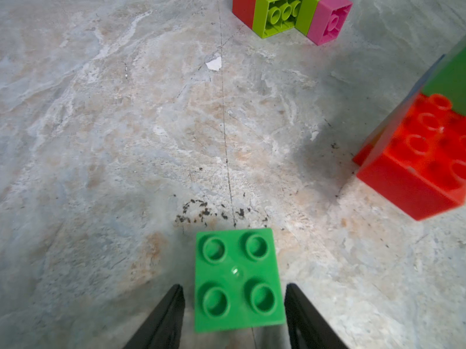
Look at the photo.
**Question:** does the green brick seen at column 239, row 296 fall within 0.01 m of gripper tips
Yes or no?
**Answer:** No.

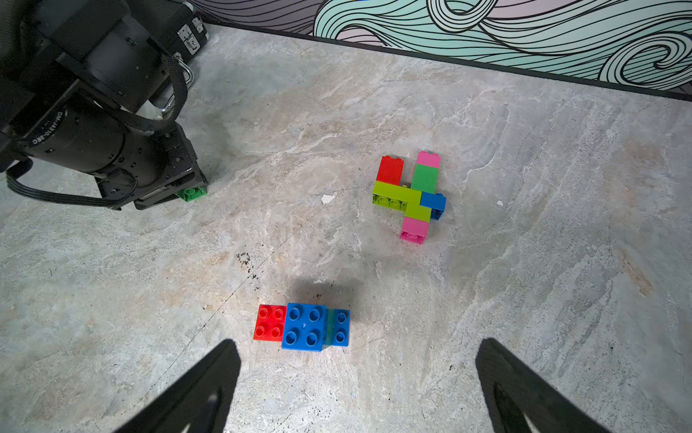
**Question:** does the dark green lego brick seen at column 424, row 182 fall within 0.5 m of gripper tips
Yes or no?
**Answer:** Yes.

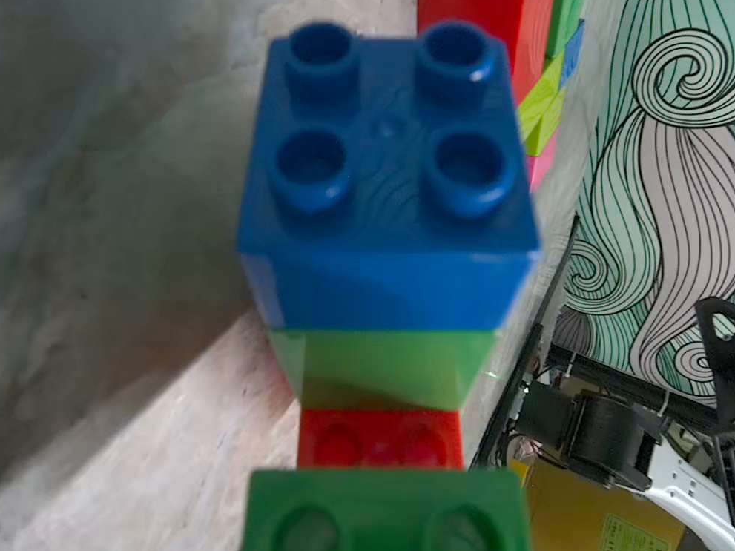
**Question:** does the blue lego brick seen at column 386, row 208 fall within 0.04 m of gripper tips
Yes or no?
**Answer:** No.

